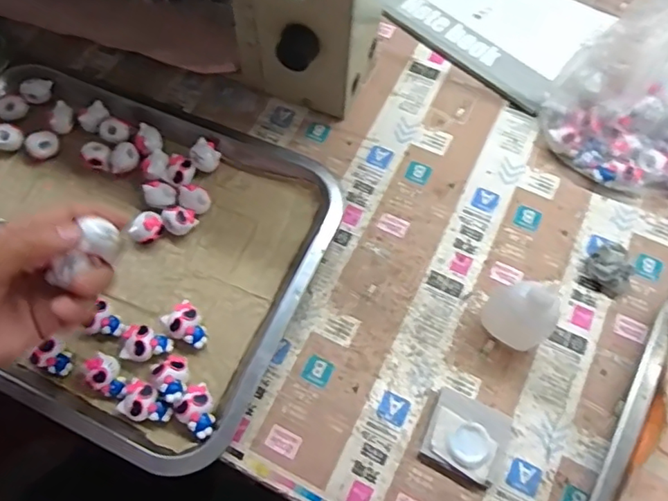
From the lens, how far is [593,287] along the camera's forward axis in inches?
17.11

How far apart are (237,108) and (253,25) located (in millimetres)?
80

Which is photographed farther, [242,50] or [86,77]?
[86,77]

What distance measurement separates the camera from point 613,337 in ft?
1.378

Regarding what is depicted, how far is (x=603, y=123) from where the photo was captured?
1.529ft

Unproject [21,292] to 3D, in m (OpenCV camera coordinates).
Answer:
(-0.181, 0.024, 0.303)

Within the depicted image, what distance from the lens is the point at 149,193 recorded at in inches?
16.92

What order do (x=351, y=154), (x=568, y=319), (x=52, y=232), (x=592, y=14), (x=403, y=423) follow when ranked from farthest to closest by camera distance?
1. (x=592, y=14)
2. (x=351, y=154)
3. (x=568, y=319)
4. (x=403, y=423)
5. (x=52, y=232)

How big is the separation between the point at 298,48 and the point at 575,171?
9.89 inches

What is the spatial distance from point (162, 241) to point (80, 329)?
91 mm

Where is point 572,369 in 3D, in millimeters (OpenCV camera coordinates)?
(170, 86, 407)

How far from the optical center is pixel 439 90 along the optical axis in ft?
1.658

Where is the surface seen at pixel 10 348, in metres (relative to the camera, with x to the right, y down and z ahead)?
(-0.186, 0.056, 0.300)

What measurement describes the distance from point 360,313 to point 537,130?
9.02 inches

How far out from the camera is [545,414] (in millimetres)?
394

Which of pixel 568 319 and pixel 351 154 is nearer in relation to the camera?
pixel 568 319

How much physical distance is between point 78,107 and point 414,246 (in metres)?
0.311

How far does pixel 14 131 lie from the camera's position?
17.71 inches

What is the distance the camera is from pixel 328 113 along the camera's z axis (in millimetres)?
484

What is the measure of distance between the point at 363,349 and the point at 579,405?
0.155m

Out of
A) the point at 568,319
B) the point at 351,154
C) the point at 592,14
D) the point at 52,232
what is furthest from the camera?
the point at 592,14

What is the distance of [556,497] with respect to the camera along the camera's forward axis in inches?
14.69
